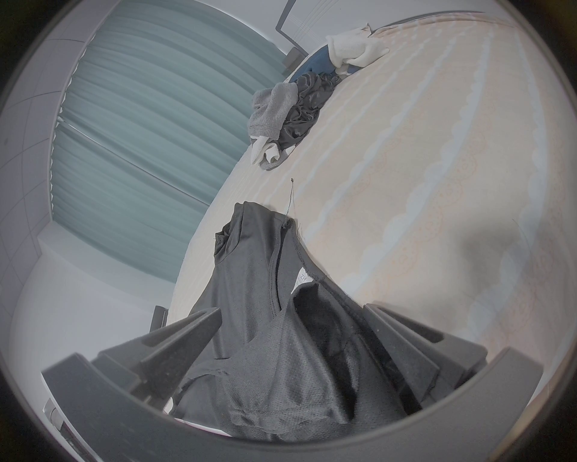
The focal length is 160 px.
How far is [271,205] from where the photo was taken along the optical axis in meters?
0.279

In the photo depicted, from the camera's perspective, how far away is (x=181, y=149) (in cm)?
119.5

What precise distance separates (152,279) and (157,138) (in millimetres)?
2034

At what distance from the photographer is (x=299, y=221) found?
0.639 ft

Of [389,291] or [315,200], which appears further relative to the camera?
[315,200]

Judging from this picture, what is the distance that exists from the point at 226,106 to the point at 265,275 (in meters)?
1.592

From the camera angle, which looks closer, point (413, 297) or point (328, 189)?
point (413, 297)

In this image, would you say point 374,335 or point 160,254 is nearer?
point 374,335

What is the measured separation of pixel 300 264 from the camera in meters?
0.160

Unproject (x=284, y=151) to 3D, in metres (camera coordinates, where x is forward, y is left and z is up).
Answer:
(0.327, 0.007, 0.178)

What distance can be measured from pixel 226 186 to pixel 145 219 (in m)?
1.398

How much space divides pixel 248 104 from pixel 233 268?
1538 mm

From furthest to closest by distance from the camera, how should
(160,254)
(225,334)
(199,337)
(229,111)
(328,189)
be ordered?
(160,254)
(229,111)
(225,334)
(328,189)
(199,337)

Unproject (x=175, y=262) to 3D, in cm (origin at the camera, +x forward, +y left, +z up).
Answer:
(194.6, 164.7, -46.1)

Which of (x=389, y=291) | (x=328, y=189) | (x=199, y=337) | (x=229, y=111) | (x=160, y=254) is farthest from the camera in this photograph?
(x=160, y=254)

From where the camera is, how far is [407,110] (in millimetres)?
125

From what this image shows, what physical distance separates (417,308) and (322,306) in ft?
0.220

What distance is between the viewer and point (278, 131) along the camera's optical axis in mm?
290

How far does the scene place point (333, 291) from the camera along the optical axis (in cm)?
11.6

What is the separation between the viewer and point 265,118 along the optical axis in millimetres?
273

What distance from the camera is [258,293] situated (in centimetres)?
18.9

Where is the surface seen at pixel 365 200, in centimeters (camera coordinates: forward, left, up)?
(13.2, -7.1, 2.8)

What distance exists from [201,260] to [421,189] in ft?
2.160
